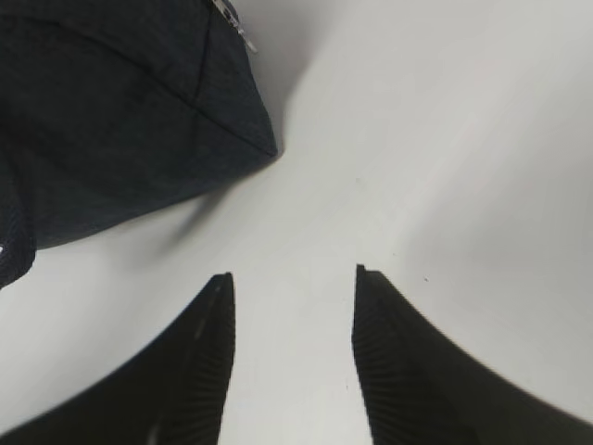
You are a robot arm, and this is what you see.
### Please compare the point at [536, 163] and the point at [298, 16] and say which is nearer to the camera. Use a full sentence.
In the comparison between the point at [536, 163] and the point at [298, 16], the closer to the camera is the point at [536, 163].

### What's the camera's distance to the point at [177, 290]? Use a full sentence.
The distance from the camera to the point at [177, 290] comes out to 0.313 m.

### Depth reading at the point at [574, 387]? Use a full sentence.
The camera sees the point at [574, 387] at a depth of 0.218 m.

